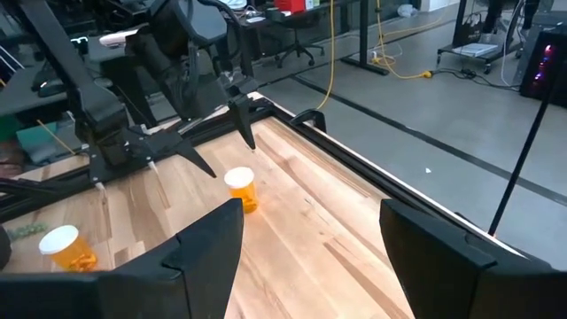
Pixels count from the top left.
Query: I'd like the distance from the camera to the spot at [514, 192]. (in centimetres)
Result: 162.7 centimetres
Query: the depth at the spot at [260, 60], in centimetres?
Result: 387.5 centimetres
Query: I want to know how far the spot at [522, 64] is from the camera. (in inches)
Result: 104.6 inches
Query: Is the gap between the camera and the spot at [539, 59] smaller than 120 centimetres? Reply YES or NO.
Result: NO
